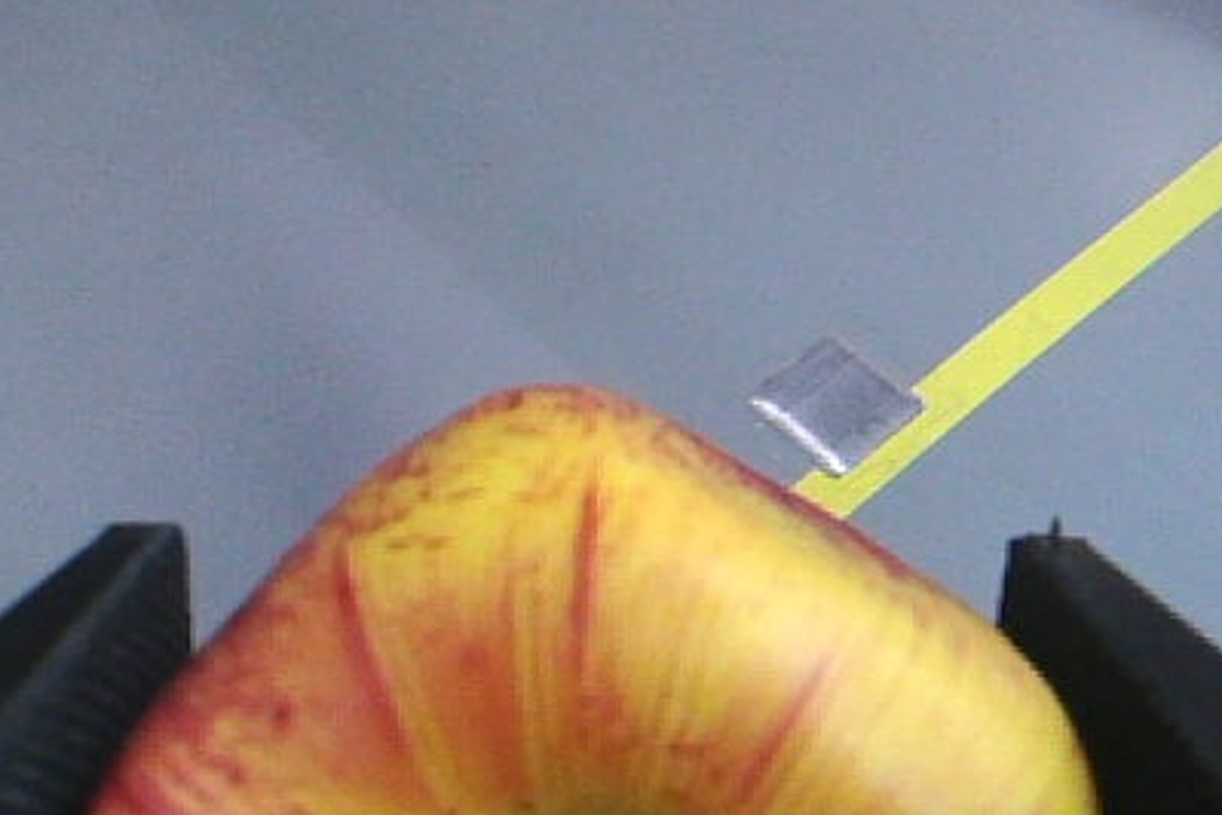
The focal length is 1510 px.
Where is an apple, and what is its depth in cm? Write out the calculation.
Location: (583, 746)
Endpoints: (148, 715), (1064, 715)
Apparent size = 1064 - 148 = 916 px
True size ≈ 5.7 cm
Distance from the camera = focal length * true size / apparent size = 1510 * 5.7 / 916 = 9.4 cm
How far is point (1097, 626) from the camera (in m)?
0.099
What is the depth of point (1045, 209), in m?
1.528
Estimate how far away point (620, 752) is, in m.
0.088
